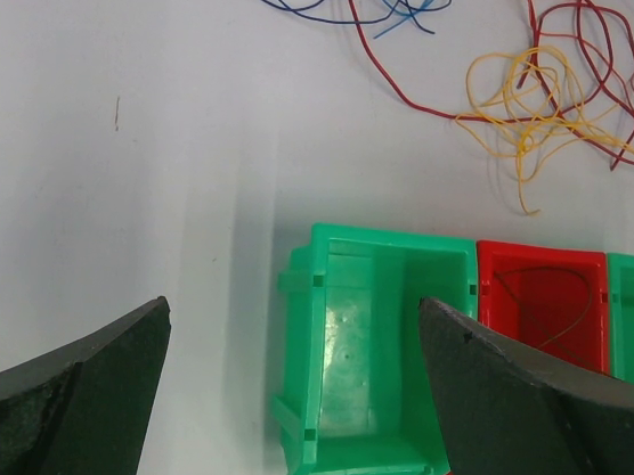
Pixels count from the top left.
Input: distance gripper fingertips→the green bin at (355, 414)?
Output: 23.0cm.
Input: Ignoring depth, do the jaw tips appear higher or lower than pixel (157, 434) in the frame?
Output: Higher.
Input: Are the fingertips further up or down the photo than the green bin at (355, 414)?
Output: Up.
